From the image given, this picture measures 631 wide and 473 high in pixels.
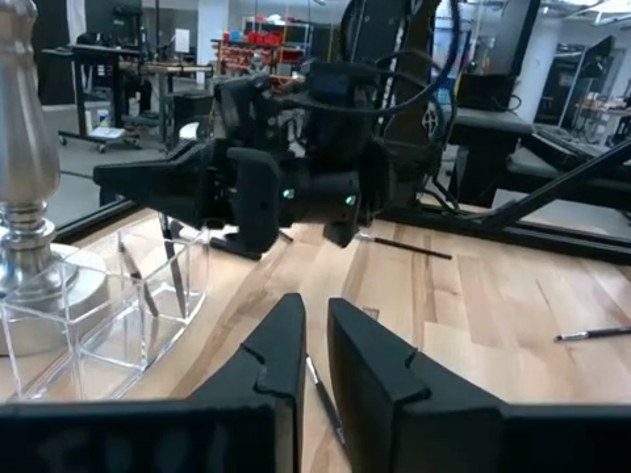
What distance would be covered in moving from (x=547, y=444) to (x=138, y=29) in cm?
475.0

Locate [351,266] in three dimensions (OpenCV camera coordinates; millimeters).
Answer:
(43, 37, 529)

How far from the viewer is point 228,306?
406 millimetres

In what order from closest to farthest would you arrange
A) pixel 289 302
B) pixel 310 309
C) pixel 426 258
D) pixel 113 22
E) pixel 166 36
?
pixel 289 302 < pixel 310 309 < pixel 426 258 < pixel 113 22 < pixel 166 36

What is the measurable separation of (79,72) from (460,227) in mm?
4302

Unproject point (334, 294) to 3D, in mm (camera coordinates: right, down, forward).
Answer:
(19, 63, 457)

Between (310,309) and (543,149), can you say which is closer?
(310,309)

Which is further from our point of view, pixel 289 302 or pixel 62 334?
pixel 62 334

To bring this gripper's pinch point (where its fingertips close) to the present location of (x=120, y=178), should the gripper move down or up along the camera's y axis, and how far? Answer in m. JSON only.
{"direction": "up", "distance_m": 0.059}

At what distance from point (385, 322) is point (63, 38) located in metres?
4.602

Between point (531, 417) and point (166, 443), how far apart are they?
3.1cm

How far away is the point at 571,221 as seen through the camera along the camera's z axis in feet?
2.504

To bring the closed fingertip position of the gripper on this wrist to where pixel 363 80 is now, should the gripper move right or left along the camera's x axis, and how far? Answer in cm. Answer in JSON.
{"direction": "right", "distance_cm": 3.4}

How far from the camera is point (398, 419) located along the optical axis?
0.061 meters

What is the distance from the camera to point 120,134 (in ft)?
13.247

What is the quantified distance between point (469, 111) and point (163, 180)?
0.916 metres

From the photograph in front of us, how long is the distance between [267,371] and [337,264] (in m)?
0.463

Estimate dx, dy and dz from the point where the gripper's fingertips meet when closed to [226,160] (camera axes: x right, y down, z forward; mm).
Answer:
(-61, -71, 173)

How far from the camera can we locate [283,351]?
7.4cm

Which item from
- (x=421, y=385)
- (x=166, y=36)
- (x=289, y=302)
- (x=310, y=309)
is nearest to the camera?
(x=421, y=385)

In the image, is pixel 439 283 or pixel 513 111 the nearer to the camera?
pixel 439 283

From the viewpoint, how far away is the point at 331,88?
1.044 feet

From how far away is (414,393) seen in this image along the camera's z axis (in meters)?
0.062

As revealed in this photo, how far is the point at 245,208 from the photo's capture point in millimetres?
247

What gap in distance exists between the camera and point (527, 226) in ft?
2.288

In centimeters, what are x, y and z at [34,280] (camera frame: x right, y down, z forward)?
(-22.3, 3.5, 32.0)

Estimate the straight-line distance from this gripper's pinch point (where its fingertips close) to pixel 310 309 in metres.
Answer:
0.316
